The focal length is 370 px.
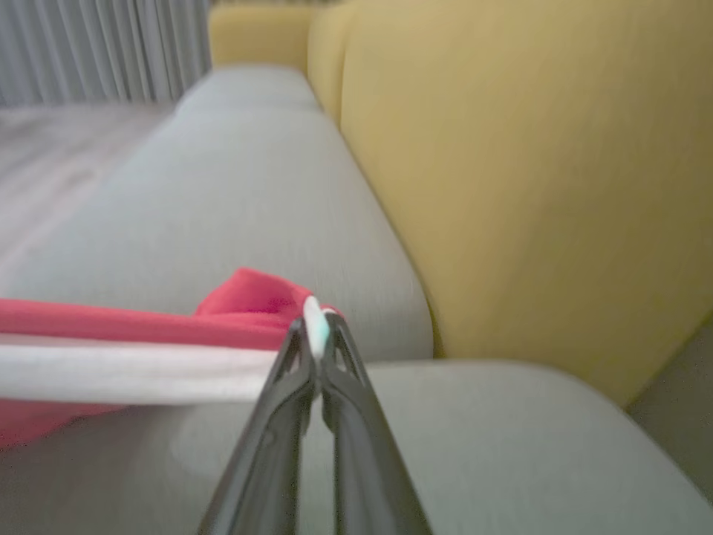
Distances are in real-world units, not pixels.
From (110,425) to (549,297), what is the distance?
0.42m

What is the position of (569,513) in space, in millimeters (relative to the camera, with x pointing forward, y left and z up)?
(232, -136, -156)

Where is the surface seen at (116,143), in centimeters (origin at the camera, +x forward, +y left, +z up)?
(198.4, 136.1, 71.3)

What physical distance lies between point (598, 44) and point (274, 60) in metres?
2.31

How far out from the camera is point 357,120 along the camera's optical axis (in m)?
1.03

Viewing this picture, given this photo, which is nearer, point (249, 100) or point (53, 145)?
point (249, 100)

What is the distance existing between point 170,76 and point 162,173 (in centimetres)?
285.4

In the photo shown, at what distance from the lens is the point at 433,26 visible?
0.60 metres

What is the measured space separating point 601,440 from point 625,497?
0.05 m

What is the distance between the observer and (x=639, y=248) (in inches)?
14.83

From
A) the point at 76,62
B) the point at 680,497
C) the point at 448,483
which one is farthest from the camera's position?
the point at 76,62

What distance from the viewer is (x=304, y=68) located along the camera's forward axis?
7.423ft

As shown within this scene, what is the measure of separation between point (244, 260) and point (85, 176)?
5.248ft

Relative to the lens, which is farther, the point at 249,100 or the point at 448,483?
the point at 249,100

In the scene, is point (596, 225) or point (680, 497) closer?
point (680, 497)

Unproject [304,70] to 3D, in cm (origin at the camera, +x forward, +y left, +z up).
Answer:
(226.3, 31.4, 118.1)

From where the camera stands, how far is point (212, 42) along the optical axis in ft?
7.20

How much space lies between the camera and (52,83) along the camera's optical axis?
8.881ft

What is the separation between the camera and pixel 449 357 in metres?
0.49

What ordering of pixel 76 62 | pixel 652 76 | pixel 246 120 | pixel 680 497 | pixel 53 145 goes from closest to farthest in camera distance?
pixel 680 497
pixel 652 76
pixel 246 120
pixel 53 145
pixel 76 62

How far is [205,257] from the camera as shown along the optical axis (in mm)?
454

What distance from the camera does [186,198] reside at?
1.892 ft

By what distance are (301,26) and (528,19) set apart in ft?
7.12
